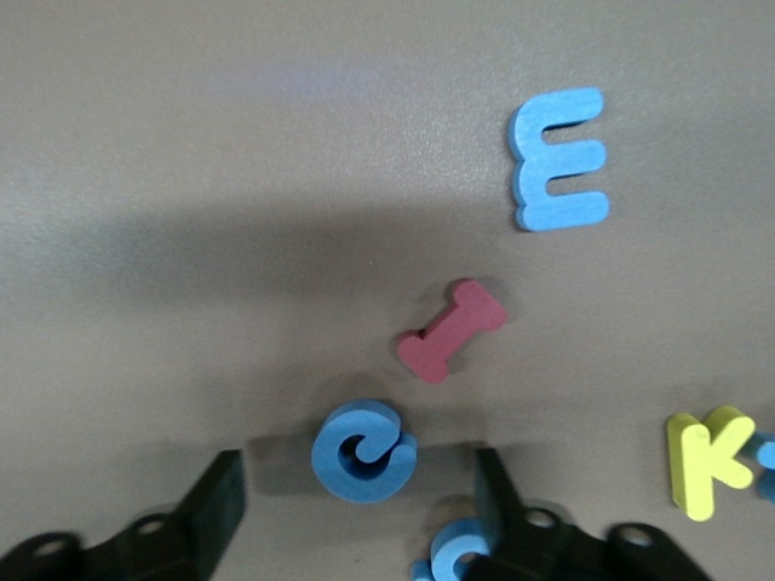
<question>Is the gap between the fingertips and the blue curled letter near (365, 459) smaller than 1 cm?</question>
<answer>no</answer>
